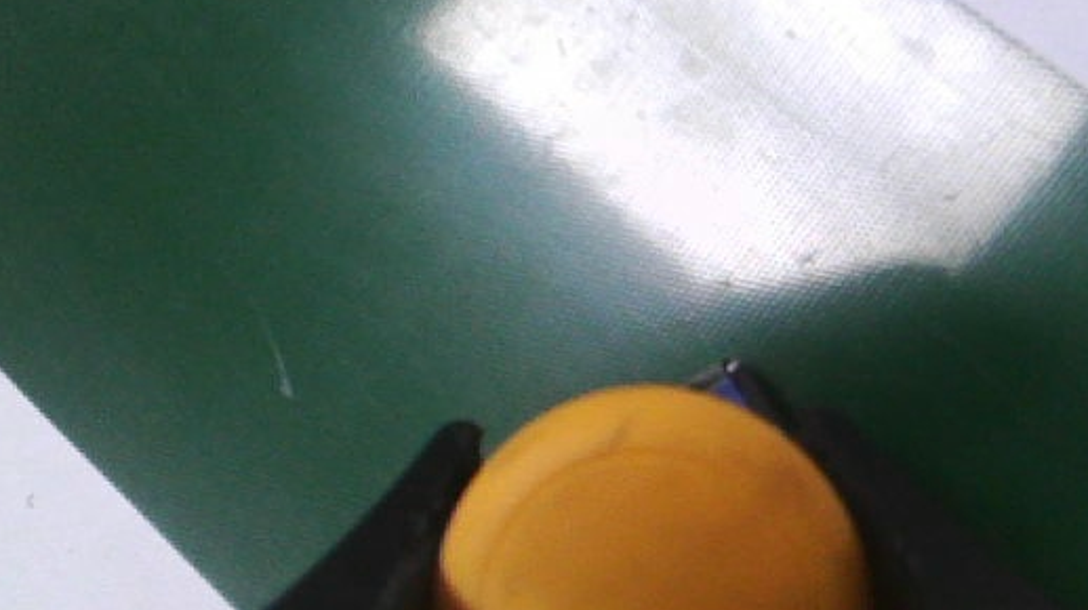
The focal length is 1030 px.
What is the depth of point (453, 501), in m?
0.095
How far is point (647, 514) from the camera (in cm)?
8.6
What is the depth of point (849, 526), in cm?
8.9
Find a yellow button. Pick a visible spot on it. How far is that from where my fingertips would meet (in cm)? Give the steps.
Where the fingertips would meet: at (652, 497), depth: about 11.7 cm
Yellow button: at (655, 577), depth: about 8.3 cm
Ahead = object depth - fingertip depth = 8.3 - 11.7 = -3.4 cm
Right of the fingertips: about 0.0 cm
Down from the fingertips: about -0.3 cm
Distance = sqrt(ahead^2 + right^2 + down^2) = sqrt((-3.4)^2 + 0.0^2 + (-0.3)^2) = 3.4 cm
